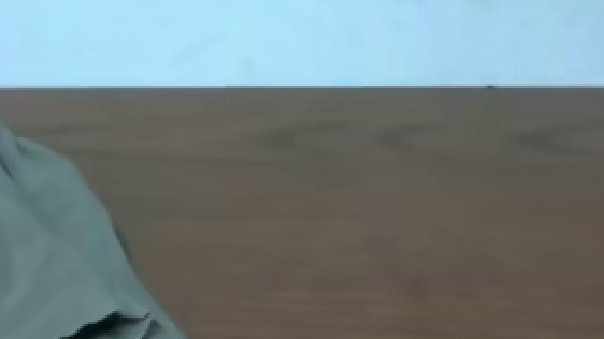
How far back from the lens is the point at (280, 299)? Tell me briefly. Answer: Its depth is about 37.2 cm.
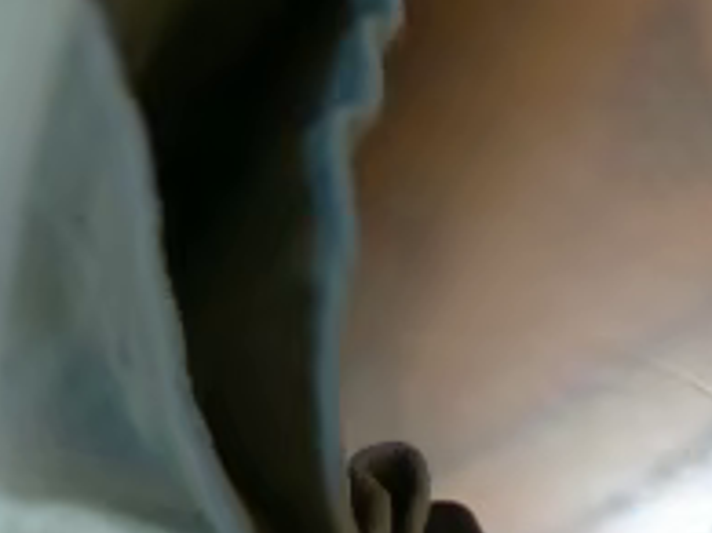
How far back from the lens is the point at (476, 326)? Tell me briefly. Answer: Its depth is about 24.4 cm.
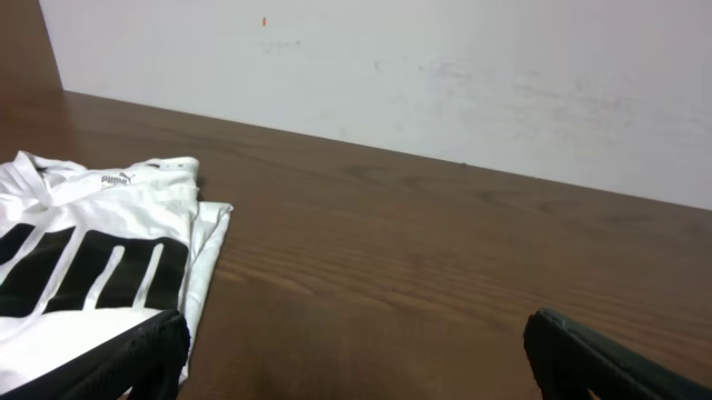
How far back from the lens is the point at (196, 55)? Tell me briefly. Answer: Its depth is about 56.9 cm.
